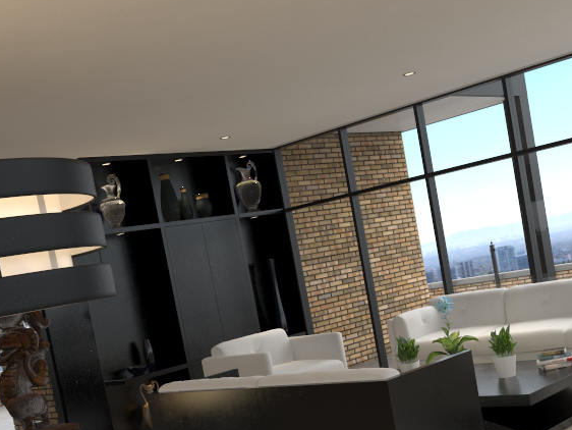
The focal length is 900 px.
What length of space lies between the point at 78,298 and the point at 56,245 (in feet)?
0.33

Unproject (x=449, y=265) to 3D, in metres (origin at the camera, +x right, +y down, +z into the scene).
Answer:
(1.62, 0.50, 8.93)

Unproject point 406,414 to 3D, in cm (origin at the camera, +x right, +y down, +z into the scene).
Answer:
(63, 102, 456)

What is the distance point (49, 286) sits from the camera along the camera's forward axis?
156 centimetres

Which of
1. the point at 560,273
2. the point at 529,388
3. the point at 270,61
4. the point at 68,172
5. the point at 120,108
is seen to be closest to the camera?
the point at 68,172

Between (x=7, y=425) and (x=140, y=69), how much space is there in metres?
4.64

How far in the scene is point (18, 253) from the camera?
1.54m

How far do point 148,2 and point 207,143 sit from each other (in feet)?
15.3

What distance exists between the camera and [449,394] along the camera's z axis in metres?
4.86

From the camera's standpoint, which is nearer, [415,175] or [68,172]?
[68,172]

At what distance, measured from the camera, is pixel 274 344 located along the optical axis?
321 inches

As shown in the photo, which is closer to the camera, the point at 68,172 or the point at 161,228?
the point at 68,172

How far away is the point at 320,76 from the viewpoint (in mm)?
6883

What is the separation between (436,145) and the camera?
894 cm

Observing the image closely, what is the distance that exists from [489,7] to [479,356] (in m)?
3.15

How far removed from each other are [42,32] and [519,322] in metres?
5.05

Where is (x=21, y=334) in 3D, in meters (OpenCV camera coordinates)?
(-2.47, 1.12, 8.38)

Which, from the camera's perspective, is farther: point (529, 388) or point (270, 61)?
point (270, 61)

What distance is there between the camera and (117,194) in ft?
30.0

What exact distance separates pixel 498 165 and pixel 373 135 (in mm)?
1491

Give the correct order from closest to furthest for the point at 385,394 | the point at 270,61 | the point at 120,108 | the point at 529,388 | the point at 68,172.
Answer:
the point at 68,172 < the point at 385,394 < the point at 529,388 < the point at 270,61 < the point at 120,108

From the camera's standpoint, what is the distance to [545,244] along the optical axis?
822cm

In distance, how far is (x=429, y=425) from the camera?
4.68 meters
